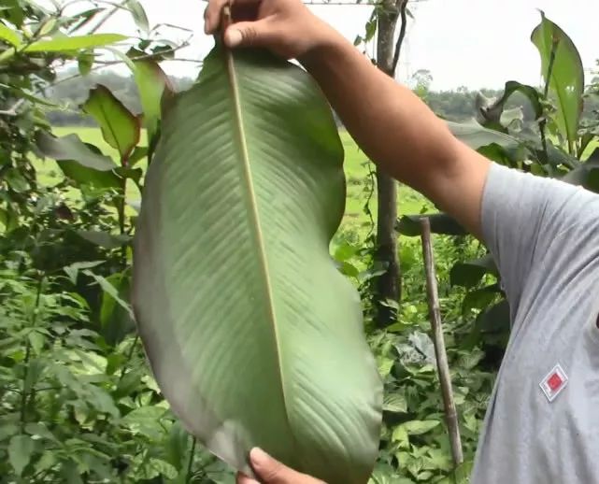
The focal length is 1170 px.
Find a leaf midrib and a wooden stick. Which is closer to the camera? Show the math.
Leaf midrib: at (254, 216), depth ≈ 154.7 cm
Wooden stick: at (439, 343), depth ≈ 237.5 cm
Depths: 154.7 < 237.5
Closer to the camera: leaf midrib
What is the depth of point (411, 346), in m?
2.947
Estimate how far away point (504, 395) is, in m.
1.676
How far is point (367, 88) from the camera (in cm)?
180.2
